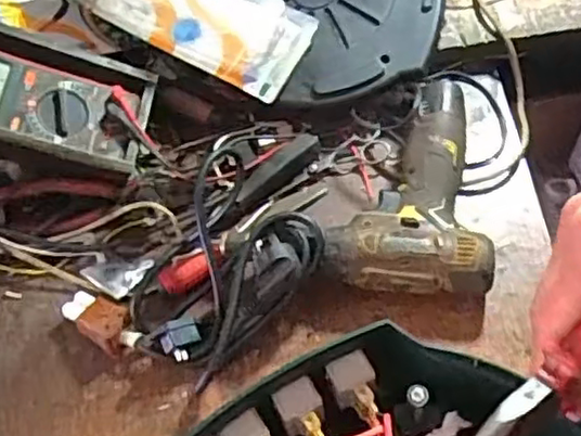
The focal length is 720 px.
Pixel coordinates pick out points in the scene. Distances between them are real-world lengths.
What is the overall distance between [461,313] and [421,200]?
9.6 centimetres

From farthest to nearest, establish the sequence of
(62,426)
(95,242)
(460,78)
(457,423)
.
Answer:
(460,78) → (95,242) → (62,426) → (457,423)

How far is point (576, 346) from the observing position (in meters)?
0.293

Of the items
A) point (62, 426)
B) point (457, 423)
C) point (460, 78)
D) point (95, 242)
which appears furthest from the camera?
point (460, 78)

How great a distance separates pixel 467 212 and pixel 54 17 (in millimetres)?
420

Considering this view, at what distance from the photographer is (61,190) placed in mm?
632

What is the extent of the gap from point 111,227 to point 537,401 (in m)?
0.435

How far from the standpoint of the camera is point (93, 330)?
0.573m

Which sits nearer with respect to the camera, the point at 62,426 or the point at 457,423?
the point at 457,423

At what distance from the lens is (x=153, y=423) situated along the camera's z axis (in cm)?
55.4

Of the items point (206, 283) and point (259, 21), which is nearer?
point (206, 283)

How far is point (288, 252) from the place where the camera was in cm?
54.9

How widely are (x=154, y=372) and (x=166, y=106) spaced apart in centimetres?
25.6

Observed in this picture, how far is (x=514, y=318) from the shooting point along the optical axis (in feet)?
1.863

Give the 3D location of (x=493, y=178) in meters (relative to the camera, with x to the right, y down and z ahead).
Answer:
(0.178, -0.035, 0.629)

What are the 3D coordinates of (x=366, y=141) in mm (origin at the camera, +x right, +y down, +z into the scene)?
(70, -70, 657)

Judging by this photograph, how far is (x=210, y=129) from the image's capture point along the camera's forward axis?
0.706 m

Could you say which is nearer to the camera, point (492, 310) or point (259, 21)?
point (492, 310)

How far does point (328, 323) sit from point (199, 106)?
0.827 feet

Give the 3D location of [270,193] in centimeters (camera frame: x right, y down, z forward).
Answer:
(-1.8, -2.2, 64.1)

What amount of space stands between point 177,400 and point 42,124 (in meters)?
0.258

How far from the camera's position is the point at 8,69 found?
620mm

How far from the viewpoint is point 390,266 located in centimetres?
55.7
